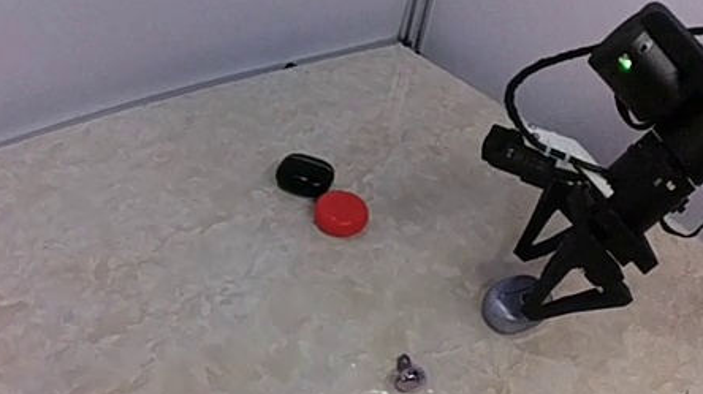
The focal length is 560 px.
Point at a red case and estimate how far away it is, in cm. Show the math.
Pixel: (339, 214)
Edge pixels: (314, 214), (368, 214)
Size in pixels = 368 − 314 = 54 px
Real size ≈ 4.8 cm
Depth = focal length × real size / size in pixels = 560 × 4.8 / 54 = 49.8 cm
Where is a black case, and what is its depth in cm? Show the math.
Pixel: (304, 174)
Edge pixels: (278, 169), (333, 183)
Size in pixels = √((333 − 278)² + (183 − 169)²) = 57 px
Real size ≈ 5.4 cm
Depth = focal length × real size / size in pixels = 560 × 5.4 / 57 = 53.1 cm
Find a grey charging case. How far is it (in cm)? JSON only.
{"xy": [509, 304], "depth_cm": 43.3}
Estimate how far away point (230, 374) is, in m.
0.363
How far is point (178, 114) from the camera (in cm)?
60.3
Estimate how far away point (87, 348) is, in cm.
35.0
